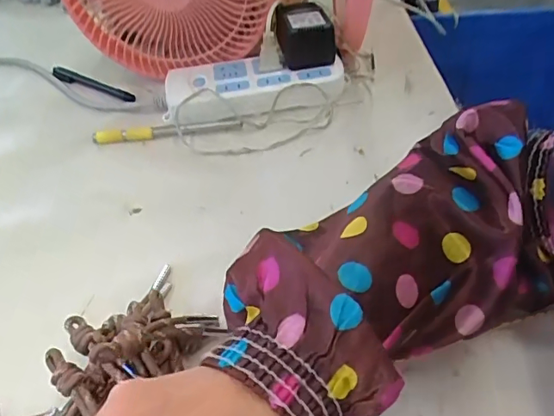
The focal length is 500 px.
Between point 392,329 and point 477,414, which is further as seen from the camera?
point 477,414

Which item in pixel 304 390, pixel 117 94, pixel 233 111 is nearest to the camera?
pixel 304 390

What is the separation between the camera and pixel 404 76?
52.3 centimetres

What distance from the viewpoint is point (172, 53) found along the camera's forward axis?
58.4 centimetres

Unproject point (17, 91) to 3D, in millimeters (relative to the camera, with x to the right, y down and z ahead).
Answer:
(-312, -140, 603)

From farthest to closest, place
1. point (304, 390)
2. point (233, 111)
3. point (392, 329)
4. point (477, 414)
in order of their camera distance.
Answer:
1. point (233, 111)
2. point (477, 414)
3. point (392, 329)
4. point (304, 390)

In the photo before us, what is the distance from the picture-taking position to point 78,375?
0.286 meters

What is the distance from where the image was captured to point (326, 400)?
21.1 centimetres

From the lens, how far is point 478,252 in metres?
0.278

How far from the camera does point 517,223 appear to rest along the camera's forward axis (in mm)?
267

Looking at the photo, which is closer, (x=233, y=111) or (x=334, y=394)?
(x=334, y=394)

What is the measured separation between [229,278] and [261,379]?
72 millimetres

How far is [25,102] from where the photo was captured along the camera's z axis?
594 millimetres

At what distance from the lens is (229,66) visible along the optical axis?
1.827 ft

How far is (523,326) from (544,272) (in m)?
0.051

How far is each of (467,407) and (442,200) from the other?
12.5 centimetres

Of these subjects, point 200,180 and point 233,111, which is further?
point 233,111

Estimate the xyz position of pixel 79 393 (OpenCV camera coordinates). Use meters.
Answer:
(-0.111, 0.104, 0.282)

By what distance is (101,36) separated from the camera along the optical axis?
0.543m

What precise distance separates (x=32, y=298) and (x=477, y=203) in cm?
34.7

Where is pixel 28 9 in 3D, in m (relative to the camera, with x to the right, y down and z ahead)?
(-0.395, -0.316, 0.799)

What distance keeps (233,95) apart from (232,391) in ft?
1.168

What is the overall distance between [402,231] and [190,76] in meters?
0.346
